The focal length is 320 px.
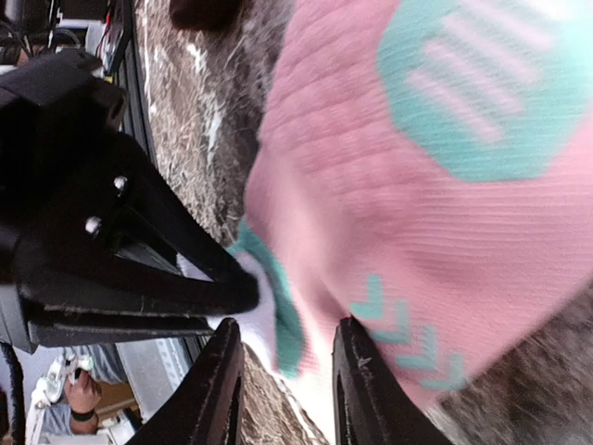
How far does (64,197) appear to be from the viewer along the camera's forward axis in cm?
6.9

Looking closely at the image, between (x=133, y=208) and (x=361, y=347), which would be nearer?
(x=361, y=347)

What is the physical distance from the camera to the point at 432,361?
67 millimetres

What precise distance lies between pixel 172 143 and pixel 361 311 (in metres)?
0.16

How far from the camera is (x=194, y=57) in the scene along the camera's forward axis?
15.3 centimetres

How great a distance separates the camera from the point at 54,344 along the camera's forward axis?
3.08 inches

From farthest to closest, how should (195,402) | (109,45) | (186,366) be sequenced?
(109,45), (186,366), (195,402)

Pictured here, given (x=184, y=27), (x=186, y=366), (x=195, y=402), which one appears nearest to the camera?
(x=195, y=402)

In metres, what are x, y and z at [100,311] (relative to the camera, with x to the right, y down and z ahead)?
(-0.056, 0.027, 0.082)

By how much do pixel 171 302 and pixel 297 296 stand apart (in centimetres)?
4.1

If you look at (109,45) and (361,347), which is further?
(109,45)

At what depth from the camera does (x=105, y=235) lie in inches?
3.47

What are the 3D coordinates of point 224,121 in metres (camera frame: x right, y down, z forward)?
(-0.029, -0.046, 0.139)

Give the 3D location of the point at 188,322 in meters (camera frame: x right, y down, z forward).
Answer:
(-0.034, 0.034, 0.101)

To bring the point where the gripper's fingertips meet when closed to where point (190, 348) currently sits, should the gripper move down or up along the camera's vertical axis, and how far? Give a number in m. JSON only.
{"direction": "down", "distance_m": 0.065}

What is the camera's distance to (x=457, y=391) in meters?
0.07

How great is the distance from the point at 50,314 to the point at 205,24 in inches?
5.35

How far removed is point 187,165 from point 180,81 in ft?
0.17

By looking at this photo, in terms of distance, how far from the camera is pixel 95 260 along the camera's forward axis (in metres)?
0.07

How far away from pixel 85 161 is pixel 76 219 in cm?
2.3

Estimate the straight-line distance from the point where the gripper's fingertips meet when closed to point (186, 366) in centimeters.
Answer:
19.7

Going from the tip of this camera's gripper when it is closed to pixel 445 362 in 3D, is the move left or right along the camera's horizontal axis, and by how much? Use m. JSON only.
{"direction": "right", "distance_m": 0.037}

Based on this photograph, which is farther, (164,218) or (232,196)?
(232,196)

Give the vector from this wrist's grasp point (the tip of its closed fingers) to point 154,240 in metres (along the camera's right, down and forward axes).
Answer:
(-0.053, -0.023, 0.035)

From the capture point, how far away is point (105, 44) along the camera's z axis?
27.9cm

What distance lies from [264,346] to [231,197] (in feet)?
0.22

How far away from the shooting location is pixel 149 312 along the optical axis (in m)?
0.08
